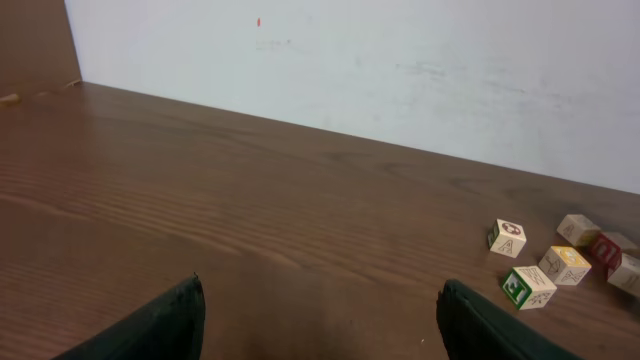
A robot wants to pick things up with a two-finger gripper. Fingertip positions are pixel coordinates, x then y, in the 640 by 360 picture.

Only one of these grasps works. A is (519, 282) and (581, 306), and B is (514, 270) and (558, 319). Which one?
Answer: B

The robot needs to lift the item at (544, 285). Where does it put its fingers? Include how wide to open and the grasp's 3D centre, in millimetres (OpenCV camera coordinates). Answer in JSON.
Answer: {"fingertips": [[493, 282], [554, 307]], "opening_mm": 58, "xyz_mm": [202, 114, 324]}

